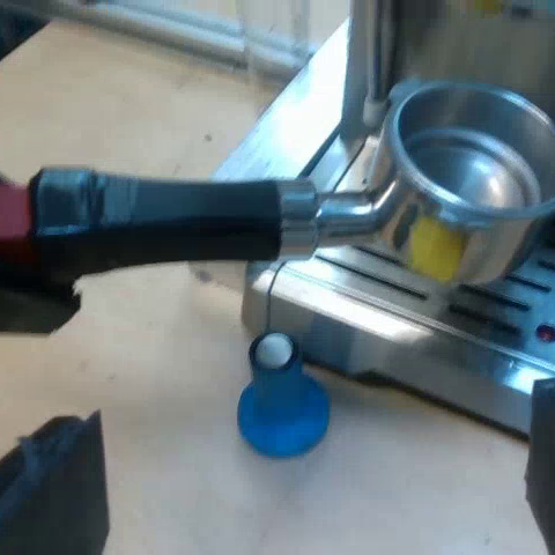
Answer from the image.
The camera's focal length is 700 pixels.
Operator: What's the minimum gripper opening that fits around the blue tamper (millimeters)?
Robot: It's about 46 millimeters across.
Operator: If I'm looking through this camera, how far away is the blue tamper (millimeters)?
Robot: About 356 millimeters.
